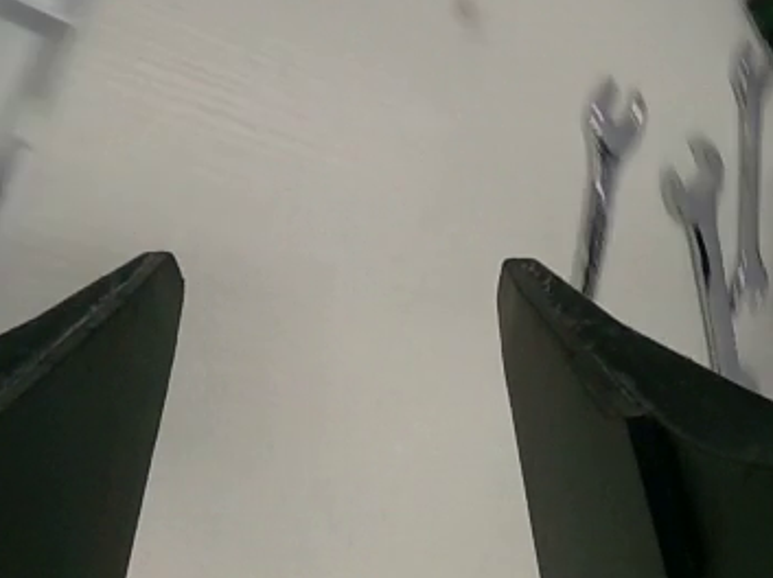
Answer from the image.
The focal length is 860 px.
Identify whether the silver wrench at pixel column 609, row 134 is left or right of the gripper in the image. right
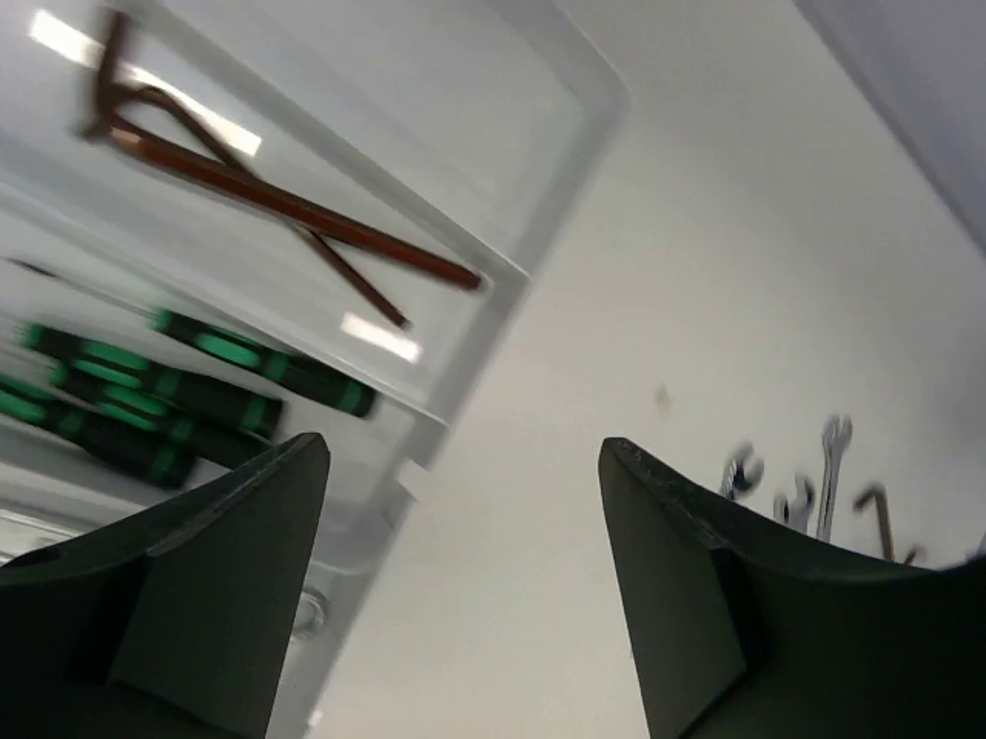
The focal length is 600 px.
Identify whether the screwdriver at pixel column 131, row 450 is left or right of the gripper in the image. left
